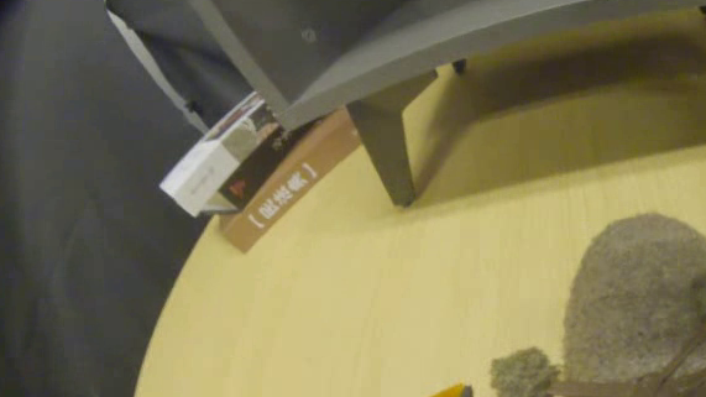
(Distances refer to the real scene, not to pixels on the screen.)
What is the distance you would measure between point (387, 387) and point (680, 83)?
0.357m

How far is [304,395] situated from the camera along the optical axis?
0.256m

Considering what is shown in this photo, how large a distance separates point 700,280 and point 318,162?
16.86 inches

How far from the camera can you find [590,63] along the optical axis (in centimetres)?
35.7

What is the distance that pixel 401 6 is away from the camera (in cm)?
43.4

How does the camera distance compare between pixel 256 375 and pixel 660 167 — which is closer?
pixel 660 167

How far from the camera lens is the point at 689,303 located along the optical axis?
11.6cm

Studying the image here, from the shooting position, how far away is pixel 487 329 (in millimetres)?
201

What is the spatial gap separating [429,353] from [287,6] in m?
0.304

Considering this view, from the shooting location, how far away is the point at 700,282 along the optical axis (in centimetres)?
12.1

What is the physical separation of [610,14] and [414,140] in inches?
11.17

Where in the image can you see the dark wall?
[50,204]

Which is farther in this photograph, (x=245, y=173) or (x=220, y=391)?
(x=245, y=173)

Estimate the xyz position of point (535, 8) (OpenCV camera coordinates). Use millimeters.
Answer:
(83, -120, 179)

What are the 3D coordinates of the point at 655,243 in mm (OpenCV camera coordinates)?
(142, 22, 152)

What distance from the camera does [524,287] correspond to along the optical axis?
0.672 ft

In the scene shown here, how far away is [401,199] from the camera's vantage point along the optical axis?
33.8cm

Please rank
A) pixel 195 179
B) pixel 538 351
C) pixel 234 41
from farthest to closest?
1. pixel 195 179
2. pixel 234 41
3. pixel 538 351
